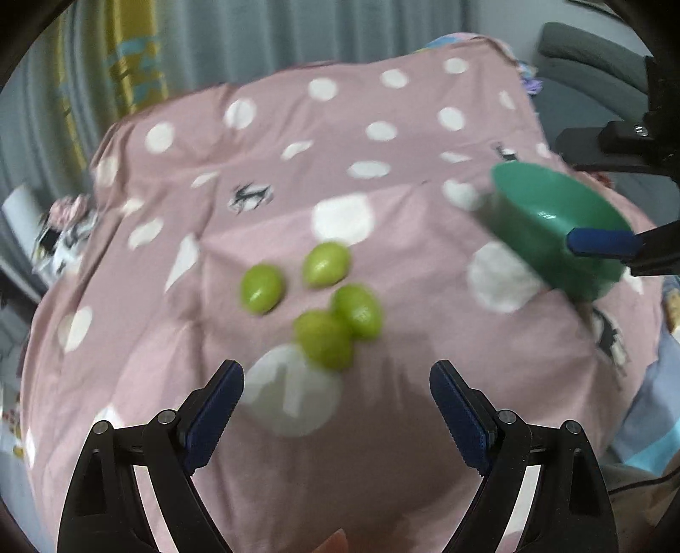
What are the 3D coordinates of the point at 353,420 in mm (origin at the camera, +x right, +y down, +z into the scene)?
(10, 82, 149)

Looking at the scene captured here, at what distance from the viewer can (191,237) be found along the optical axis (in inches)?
9.44

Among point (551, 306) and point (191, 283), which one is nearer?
point (551, 306)

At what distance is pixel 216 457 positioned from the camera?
0.392ft

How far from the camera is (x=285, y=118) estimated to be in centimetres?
48.1

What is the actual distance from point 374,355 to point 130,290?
0.286m

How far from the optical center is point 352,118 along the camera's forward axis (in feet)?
1.671

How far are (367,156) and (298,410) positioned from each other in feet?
1.438

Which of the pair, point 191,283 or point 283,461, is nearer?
point 283,461

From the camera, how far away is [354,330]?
0.174 metres

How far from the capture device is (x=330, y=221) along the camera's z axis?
0.277 m

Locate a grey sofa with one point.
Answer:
(595, 64)

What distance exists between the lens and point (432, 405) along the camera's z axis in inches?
5.83

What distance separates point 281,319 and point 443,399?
0.489 feet

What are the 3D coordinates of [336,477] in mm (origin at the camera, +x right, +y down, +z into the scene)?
(-1, 107, 121)

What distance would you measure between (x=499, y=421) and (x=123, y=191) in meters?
0.669

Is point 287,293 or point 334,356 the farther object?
point 287,293

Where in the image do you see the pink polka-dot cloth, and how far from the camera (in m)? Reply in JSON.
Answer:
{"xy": [297, 179], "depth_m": 0.391}

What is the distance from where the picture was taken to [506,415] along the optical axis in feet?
0.213
